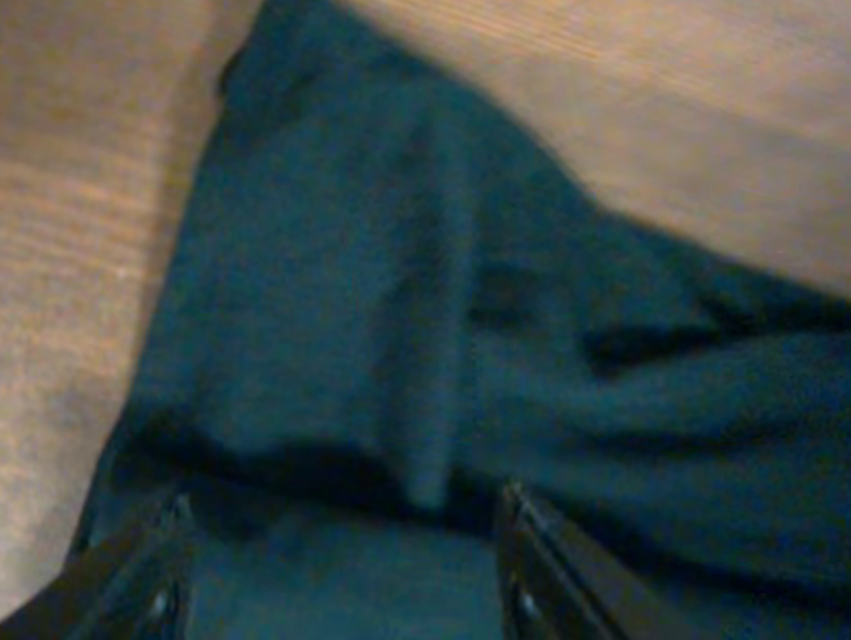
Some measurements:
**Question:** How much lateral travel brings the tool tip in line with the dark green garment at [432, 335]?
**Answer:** 2.4 centimetres right

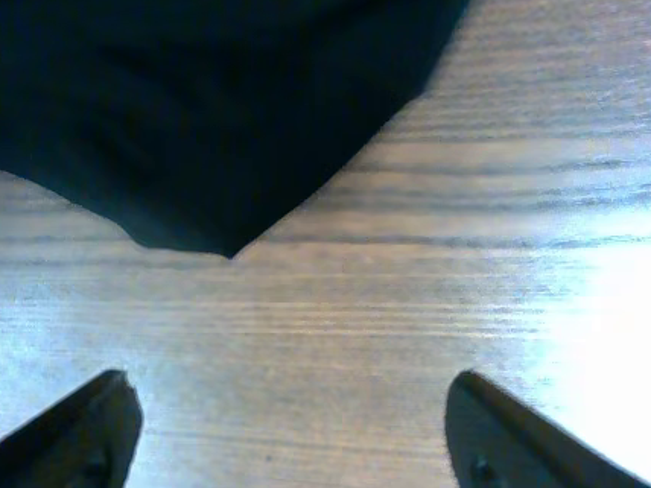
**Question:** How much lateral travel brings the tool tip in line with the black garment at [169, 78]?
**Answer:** 3.4 centimetres left

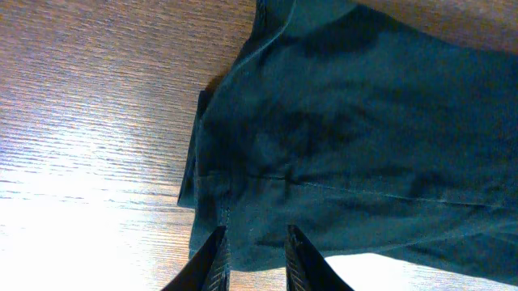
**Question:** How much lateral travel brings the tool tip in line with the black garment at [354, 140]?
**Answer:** 5.2 centimetres right

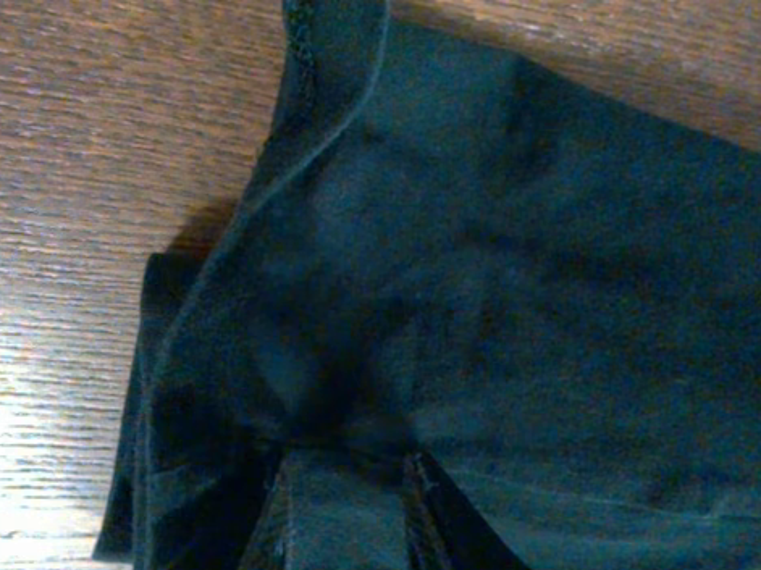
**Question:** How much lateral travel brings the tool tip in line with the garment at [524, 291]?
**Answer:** 3.8 centimetres right

